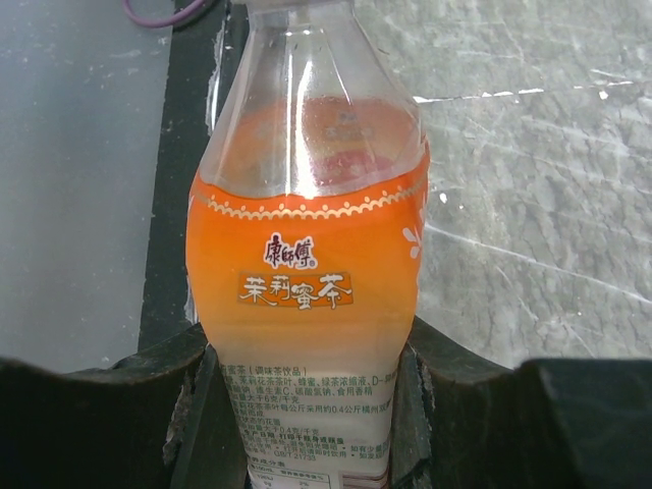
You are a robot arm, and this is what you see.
Say the depth of pixel 295,134.
Answer: 8.5 cm.
Tell me if pixel 274,431 is beyond 3.8 cm from the camera. True or false?
Answer: True.
camera to pixel 131,110 distance pls
Answer: 38.7 cm.
Say whether pixel 331,348 is located less than 4 cm from the camera that shot this. True or false?
Answer: False.
Which object has the greater depth, pixel 386,24 or pixel 278,311?
Answer: Pixel 386,24.
